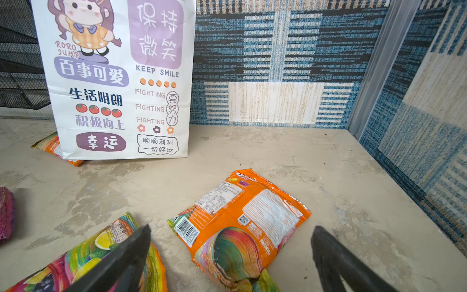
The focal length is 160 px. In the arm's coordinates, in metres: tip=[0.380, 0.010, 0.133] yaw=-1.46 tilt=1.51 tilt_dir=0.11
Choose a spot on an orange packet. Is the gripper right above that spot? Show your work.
Orange packet: at (247, 222)
Spot straight below the gripper: below the picture
Offset right in the picture: about 0.020 m
Offset up in the picture: about 0.068 m
Picture right, in the arm's axes = (cos(yaw), sin(yaw)) = (cos(-1.46), sin(-1.46)) = (0.111, -0.994)
Picture up, in the arm's axes = (-sin(yaw), cos(yaw)) = (0.994, 0.111)
Move = offset right * picture right + offset up * picture up = 0.020 * (0.111, -0.994) + 0.068 * (0.994, 0.111) = (0.070, -0.012) m
New position = tip + move = (0.380, 0.010) + (0.070, -0.012) = (0.450, -0.002) m
Distance to move = sqrt(0.070^2 + (-0.012)^2) = 0.071 m
Lined up (within 0.02 m)? 0.071 >= 0.02, so no
